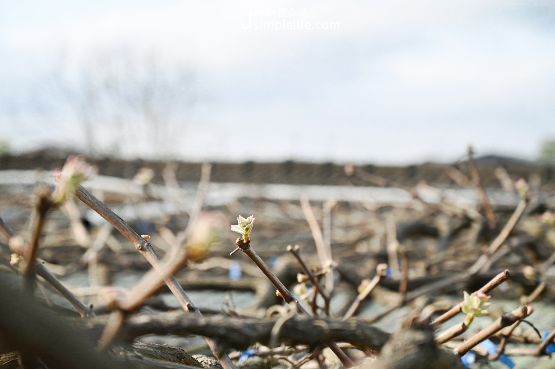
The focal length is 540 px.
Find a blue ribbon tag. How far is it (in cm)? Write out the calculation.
Position in the image: (494, 350)
Opposite edges: (482, 341), (514, 367)
Span in pixels = √((514 - 482)² + (367 - 341)²) = 41 px
Actual span ≈ 4.5 cm
Depth = focal length × actual span / span in pixels = 540 × 4.5 / 41 = 59.3 cm
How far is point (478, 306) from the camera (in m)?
0.406
